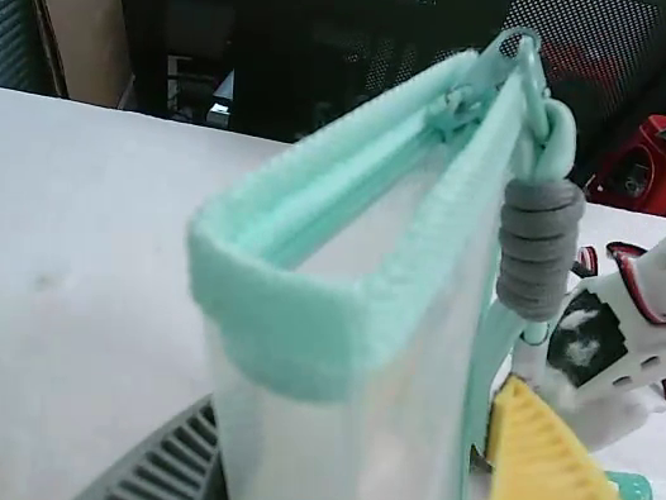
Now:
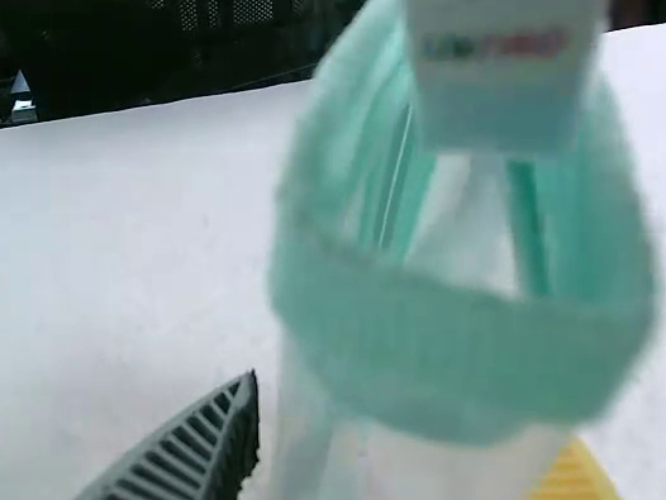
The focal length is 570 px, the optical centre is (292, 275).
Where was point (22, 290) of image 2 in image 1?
[184, 274]
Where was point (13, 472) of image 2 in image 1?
[127, 434]
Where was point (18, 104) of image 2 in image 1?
[216, 106]
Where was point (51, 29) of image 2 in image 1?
[276, 57]
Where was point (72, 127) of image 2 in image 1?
[269, 148]
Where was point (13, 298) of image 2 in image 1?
[175, 278]
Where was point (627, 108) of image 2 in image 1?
out of view
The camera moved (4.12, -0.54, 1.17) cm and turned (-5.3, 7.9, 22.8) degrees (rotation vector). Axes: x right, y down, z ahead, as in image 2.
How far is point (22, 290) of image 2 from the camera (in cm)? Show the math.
Same point in image 1: (184, 274)
Lens distortion: small
Corrected for the turn = (184, 274) rotated by (5.3, -7.9, -22.8) degrees = (100, 281)
Shift in x = 100 - 22 = 78 px
Pixels from centre = 100 - 292 = -192 px
Depth = (focal length * move right - pixels from centre * move ahead) / shift = (570 * 4.12 - (-192) * 1.17) / 78 = (2348.4 - (-224.64)) / 78 = 2573.04 / 78 = 33.0 cm
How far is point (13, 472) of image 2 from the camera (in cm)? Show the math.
Same point in image 1: (127, 434)
Lens distortion: small
Corrected for the turn = (127, 434) rotated by (5.3, -7.9, -22.8) degrees = (113, 452)
Shift in x = 113 - 13 = 100 px
Pixels from centre = 113 - 292 = -179 px
Depth = (focal length * move right - pixels from centre * move ahead) / shift = (570 * 4.12 - (-179) * 1.17) / 100 = (2348.4 - (-209.43)) / 100 = 2557.83 / 100 = 25.6 cm
